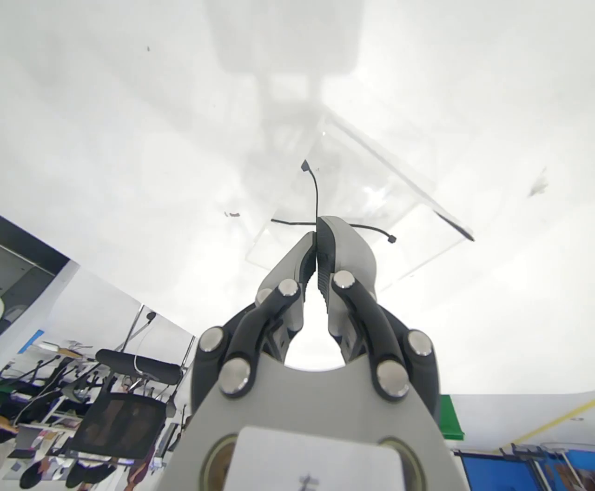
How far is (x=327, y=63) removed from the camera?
9.8 cm

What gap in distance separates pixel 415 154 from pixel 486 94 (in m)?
0.038

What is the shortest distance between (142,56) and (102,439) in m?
2.049

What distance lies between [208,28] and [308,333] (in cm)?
30.0

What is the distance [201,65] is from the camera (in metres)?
0.102

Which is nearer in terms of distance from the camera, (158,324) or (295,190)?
(295,190)

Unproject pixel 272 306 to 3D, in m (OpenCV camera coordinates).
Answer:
(-0.016, 0.029, 0.078)

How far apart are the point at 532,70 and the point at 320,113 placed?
98 mm

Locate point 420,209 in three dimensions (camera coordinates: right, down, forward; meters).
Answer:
(0.074, -0.014, 0.144)

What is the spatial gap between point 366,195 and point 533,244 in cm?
13.5

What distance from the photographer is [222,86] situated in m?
0.107

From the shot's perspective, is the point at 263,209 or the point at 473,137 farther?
the point at 263,209

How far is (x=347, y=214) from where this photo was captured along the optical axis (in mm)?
152

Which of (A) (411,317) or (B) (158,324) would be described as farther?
(B) (158,324)

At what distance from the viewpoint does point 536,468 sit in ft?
10.478

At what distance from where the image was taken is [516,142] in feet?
0.370

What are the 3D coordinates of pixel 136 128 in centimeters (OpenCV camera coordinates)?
(-10.7, -6.0, 12.4)

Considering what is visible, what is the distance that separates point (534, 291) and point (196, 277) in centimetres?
32.7

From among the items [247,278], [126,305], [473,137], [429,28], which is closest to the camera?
[429,28]

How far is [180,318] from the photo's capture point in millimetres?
288

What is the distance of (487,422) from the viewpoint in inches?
109.76

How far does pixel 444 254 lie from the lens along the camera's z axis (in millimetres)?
169

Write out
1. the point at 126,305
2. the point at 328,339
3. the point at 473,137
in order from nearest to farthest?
1. the point at 473,137
2. the point at 328,339
3. the point at 126,305
